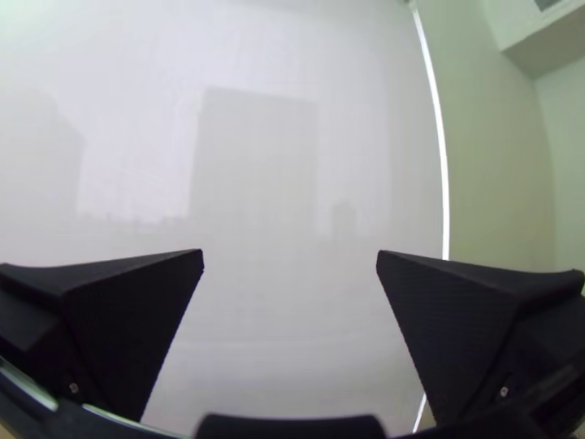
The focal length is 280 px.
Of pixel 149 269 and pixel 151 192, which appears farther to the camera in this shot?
pixel 151 192

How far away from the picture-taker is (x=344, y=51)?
55.9 centimetres

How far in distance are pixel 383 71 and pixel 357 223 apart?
388mm

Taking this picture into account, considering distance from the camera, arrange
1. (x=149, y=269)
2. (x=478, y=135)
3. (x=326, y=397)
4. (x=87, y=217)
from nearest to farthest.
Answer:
(x=149, y=269)
(x=87, y=217)
(x=326, y=397)
(x=478, y=135)

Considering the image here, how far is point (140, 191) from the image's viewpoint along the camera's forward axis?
417 mm

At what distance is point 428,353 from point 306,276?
0.44 metres

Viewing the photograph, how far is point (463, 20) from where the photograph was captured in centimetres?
71.6

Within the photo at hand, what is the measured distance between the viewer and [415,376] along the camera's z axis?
583 mm

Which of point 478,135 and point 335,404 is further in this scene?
point 478,135

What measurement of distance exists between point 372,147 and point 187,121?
37.8cm

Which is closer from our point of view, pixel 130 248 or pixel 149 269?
pixel 149 269

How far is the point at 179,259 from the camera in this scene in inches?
3.36

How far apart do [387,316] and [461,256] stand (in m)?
0.23

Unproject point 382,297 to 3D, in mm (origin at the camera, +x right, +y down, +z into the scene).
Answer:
(188, 168, 556)

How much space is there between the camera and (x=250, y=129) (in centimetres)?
48.3

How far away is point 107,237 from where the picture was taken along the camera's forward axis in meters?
0.39

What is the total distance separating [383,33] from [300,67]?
0.31 meters

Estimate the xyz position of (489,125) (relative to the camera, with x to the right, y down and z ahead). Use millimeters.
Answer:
(602, -265, 658)

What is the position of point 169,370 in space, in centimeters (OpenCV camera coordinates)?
(-21.4, 27.4, 41.0)

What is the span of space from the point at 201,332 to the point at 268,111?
417 millimetres

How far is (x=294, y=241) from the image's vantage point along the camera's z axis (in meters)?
0.50

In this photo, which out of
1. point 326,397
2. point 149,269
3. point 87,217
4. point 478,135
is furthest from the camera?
point 478,135

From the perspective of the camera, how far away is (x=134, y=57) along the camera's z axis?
0.41 meters
